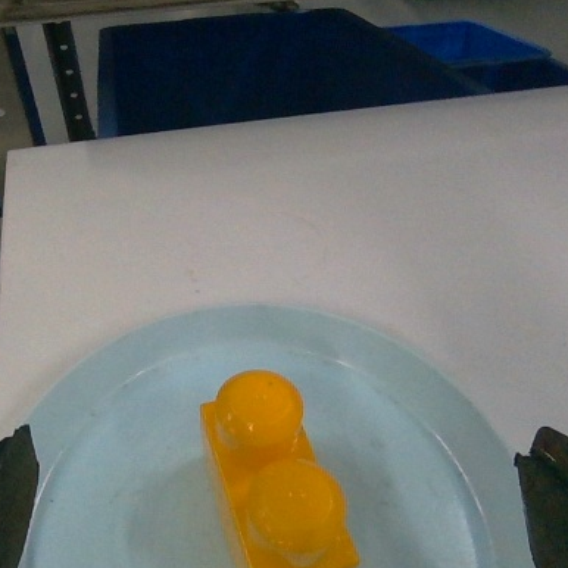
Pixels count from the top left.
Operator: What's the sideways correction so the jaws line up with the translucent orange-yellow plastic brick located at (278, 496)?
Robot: Right: 0.6 cm
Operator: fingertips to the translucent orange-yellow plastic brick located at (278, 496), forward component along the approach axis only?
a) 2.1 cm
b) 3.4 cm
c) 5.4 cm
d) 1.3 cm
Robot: b) 3.4 cm
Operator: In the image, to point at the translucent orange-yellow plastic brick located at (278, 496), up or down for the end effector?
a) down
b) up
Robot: a) down
